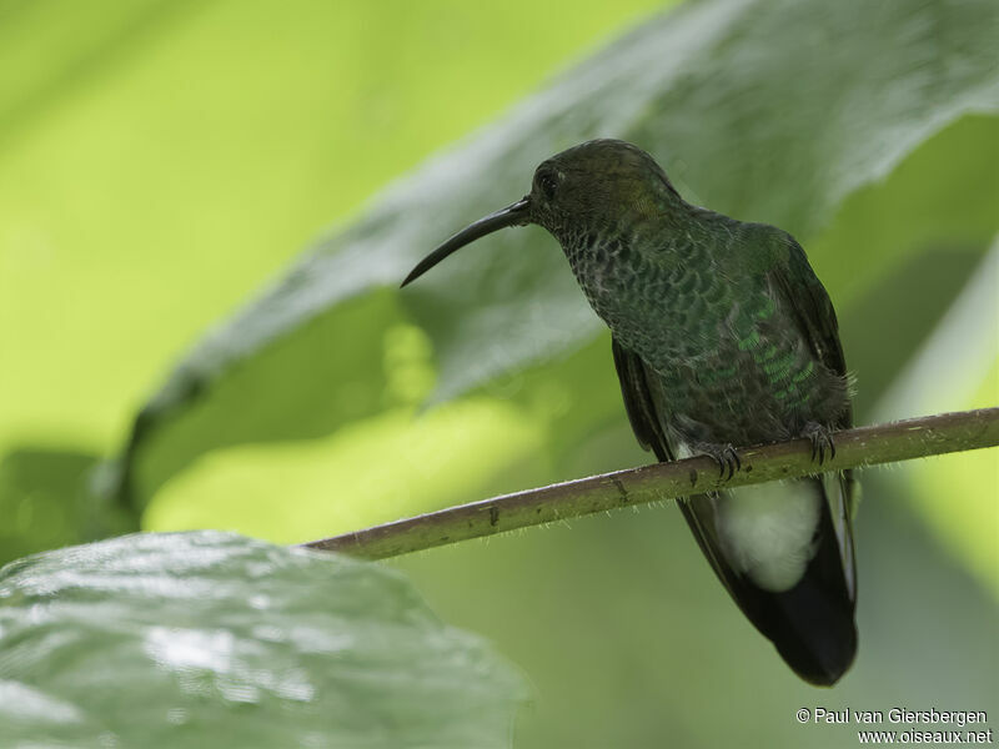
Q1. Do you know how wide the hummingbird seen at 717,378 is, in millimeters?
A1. 38 mm wide.

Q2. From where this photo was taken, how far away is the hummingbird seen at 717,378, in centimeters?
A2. Roughly 29.0 cm.

